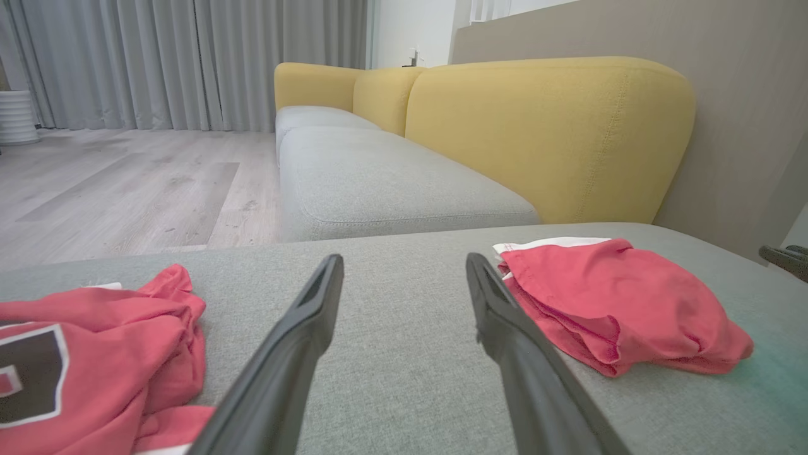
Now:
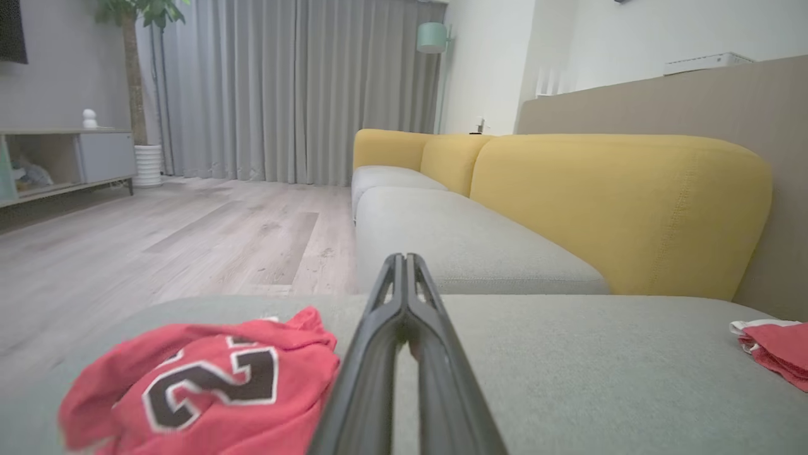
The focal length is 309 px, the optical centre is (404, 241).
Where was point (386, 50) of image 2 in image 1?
out of view
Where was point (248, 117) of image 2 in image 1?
[139, 51]
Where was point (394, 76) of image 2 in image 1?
[316, 0]
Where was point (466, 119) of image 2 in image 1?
[399, 51]
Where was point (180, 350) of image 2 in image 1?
out of view
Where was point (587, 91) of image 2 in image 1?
[521, 15]
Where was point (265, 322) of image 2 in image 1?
[88, 291]
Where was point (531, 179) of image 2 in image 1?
[465, 111]
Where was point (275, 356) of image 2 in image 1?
[63, 341]
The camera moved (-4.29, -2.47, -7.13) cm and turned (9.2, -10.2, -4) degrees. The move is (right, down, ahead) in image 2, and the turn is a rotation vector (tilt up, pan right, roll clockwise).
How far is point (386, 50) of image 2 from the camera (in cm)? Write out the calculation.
Same point in image 1: out of view, so can't triangulate
Depth by eye ~ 328.2 cm
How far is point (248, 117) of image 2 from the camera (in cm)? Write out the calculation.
Same point in image 1: (139, 51)
Lens distortion: too large to triangulate
Depth by eye ~ 323.0 cm
